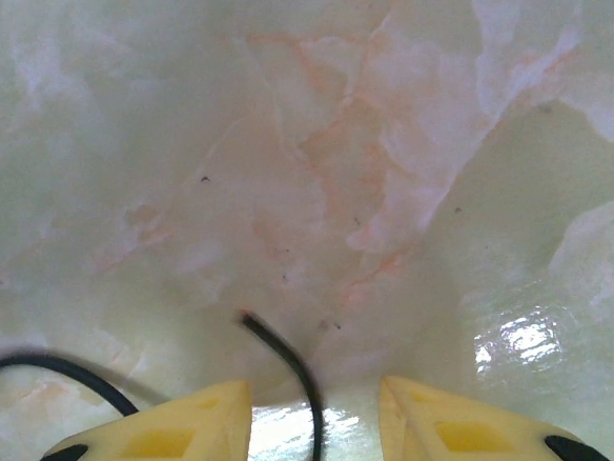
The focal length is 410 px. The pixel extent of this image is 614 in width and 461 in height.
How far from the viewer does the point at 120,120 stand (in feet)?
0.291

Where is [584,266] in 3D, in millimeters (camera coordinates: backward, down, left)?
(-83, 7, -57)

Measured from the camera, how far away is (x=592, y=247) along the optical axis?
82 mm

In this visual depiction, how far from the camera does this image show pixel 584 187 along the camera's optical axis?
0.264ft

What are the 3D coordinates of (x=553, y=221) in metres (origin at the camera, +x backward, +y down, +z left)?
(-0.082, -0.002, -0.050)

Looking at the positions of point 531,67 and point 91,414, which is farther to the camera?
point 91,414

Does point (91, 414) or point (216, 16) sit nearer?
point (216, 16)

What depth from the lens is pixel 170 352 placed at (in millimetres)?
97

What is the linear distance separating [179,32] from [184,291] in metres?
0.056

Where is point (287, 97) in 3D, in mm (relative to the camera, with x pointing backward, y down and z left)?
(-84, -27, 4)

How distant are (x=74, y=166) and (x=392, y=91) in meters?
0.072

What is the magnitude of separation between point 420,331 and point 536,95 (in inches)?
2.08

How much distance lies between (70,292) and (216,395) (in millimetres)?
46

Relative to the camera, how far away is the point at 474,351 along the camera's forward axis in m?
0.089

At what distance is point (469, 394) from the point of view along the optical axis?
0.297 ft

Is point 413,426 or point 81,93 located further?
point 81,93

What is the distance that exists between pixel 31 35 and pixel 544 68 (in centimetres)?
10.5

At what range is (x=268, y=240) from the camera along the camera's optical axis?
0.090m

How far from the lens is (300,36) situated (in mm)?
82

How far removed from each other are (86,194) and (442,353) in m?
0.087

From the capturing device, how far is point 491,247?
8.4cm
